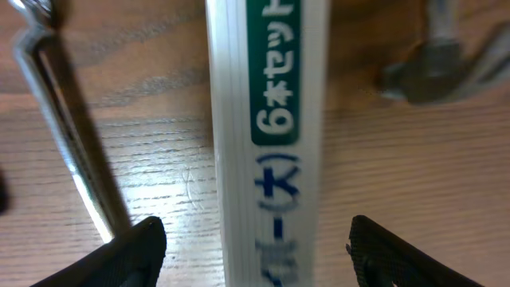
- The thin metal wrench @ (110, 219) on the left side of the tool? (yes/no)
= Yes
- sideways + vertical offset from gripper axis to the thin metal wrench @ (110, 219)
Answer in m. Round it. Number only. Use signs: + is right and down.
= (-0.07, 0.02)
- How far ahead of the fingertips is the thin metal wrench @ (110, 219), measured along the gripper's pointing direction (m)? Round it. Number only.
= 0.03
